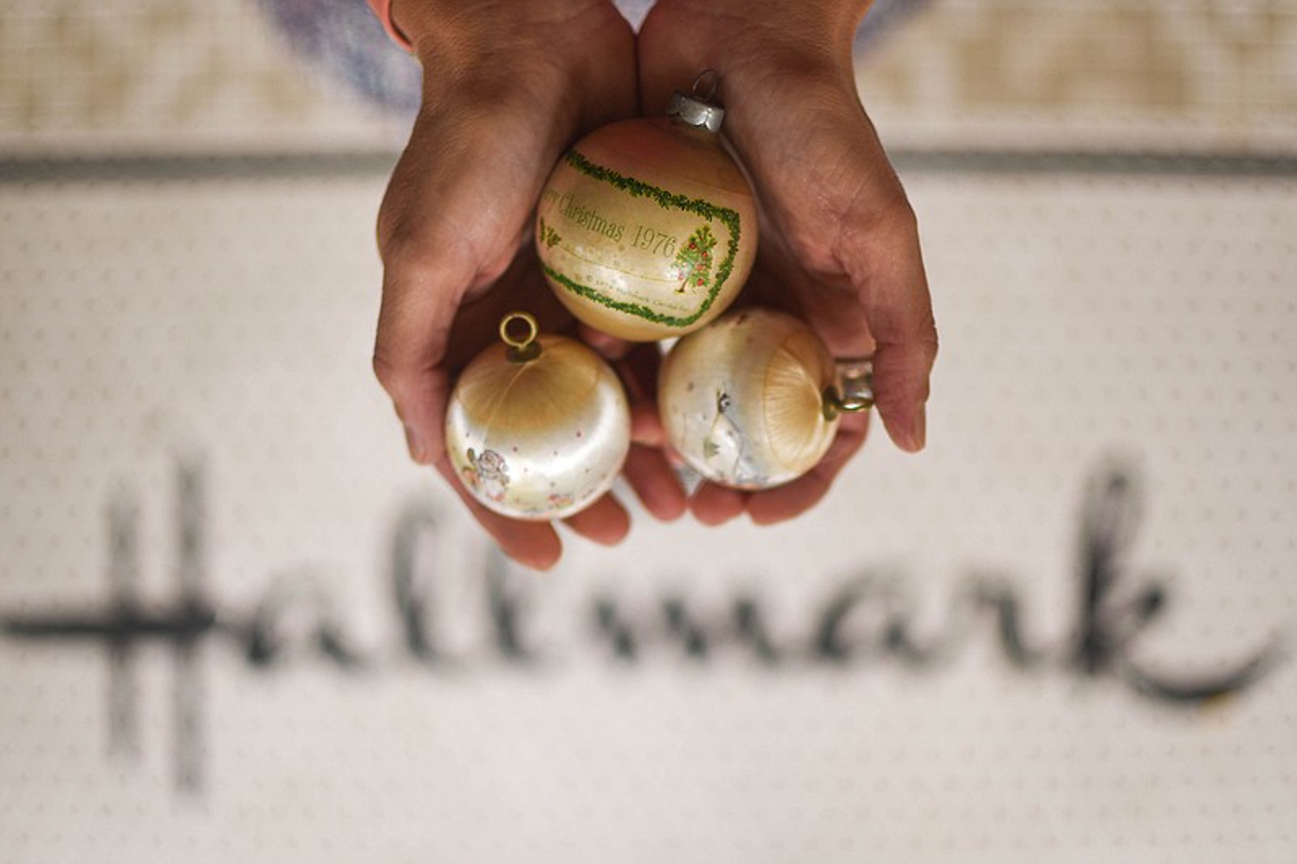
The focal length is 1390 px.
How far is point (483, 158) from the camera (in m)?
0.464
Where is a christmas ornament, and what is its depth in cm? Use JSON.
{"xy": [650, 222], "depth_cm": 42.5}
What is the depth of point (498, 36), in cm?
49.9
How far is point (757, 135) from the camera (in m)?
0.481
